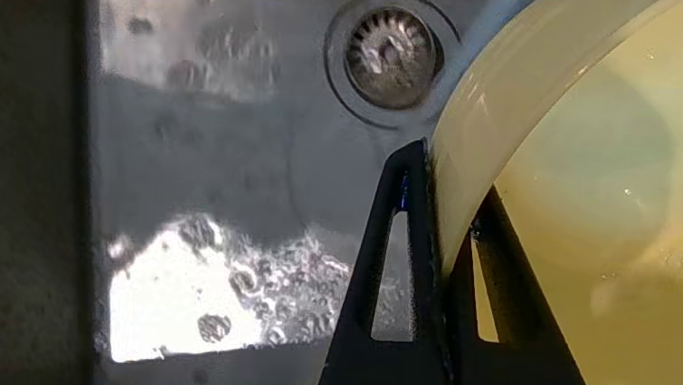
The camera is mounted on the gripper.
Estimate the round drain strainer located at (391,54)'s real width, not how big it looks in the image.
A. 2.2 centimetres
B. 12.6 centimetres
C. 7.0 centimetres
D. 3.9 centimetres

C. 7.0 centimetres

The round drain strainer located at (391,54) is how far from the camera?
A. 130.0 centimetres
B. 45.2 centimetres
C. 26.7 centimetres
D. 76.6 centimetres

B. 45.2 centimetres

